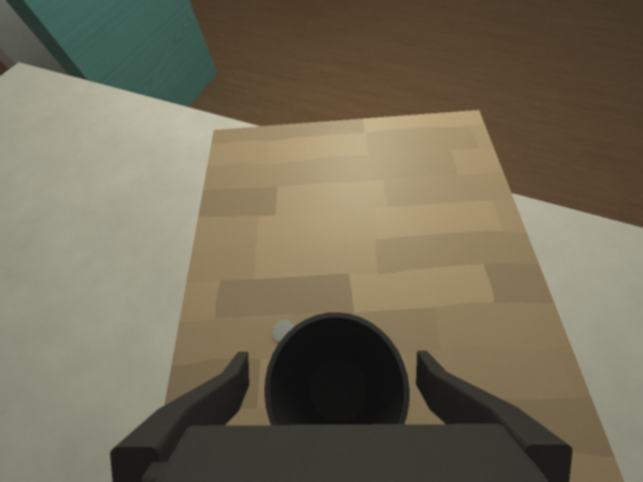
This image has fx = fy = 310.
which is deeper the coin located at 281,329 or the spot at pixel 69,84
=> the spot at pixel 69,84
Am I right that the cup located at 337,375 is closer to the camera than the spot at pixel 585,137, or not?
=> yes
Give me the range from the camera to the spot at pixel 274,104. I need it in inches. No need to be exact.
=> 57 in
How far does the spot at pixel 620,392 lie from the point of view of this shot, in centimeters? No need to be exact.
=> 25 cm
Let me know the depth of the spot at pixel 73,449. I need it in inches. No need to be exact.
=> 10 in
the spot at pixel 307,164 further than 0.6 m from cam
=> no
